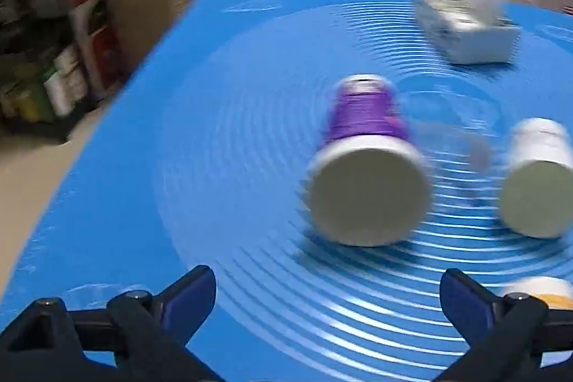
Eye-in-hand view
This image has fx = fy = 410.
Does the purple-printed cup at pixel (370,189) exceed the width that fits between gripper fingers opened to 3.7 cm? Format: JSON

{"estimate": true}

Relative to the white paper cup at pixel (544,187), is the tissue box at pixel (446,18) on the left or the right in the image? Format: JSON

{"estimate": "left"}

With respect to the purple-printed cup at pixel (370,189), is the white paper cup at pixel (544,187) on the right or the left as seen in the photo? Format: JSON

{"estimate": "right"}

